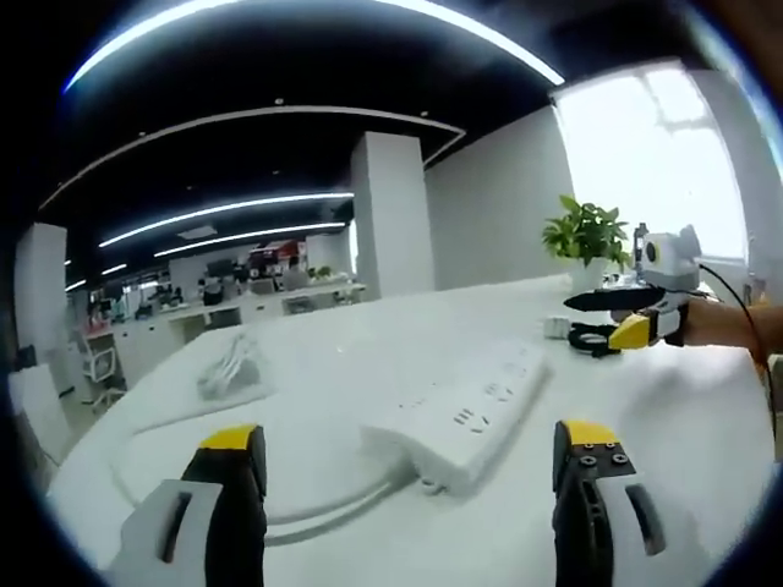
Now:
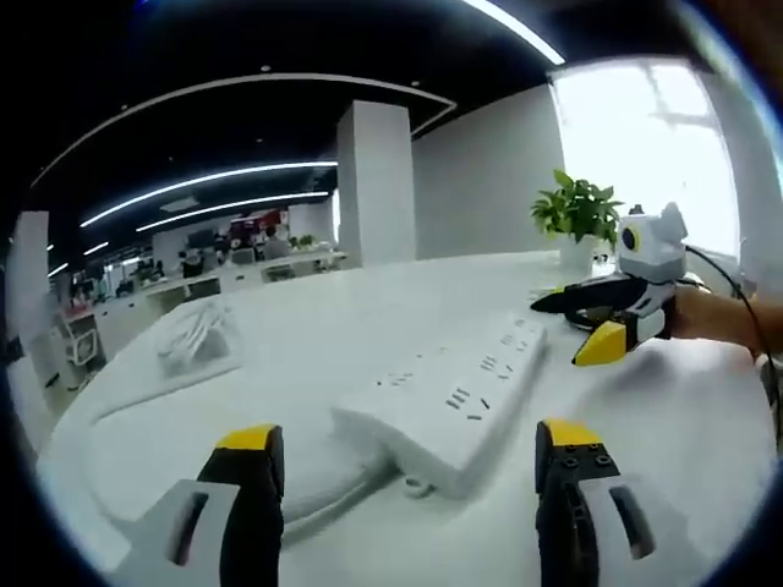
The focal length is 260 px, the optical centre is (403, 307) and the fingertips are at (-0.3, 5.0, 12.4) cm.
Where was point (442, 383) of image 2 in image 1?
[452, 404]
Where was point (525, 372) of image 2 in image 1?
[524, 394]
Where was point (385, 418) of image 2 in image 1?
[405, 431]
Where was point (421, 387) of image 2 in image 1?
[435, 407]
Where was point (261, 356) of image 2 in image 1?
[291, 383]
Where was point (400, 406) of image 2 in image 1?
[418, 422]
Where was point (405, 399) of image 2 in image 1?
[421, 416]
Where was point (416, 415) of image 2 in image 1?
[430, 428]
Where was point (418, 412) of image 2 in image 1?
[432, 426]
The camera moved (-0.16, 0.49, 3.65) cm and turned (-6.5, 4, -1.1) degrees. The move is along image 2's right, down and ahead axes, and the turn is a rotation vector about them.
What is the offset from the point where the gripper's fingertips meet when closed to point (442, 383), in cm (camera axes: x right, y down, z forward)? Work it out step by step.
Same point in image 1: (452, 404)
Lens distortion: too large to triangulate
Depth by eye ≈ 16.3 cm
Right of the camera ≈ 2.5 cm
Down from the camera ≈ 5.0 cm
Offset = (right, down, depth) - fingertips = (2.5, 5.0, 16.3) - (-0.3, 5.0, 12.4) = (2.8, 0.0, 3.9) cm
Between the fingers? no
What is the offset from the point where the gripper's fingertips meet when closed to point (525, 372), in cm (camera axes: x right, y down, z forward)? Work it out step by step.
Same point in image 1: (524, 394)
Lens distortion: too large to triangulate
Depth by eye ≈ 17.1 cm
Right of the camera ≈ 9.0 cm
Down from the camera ≈ 4.8 cm
Offset = (right, down, depth) - fingertips = (9.0, 4.8, 17.1) - (-0.3, 5.0, 12.4) = (9.3, -0.2, 4.7) cm
Between the fingers? no
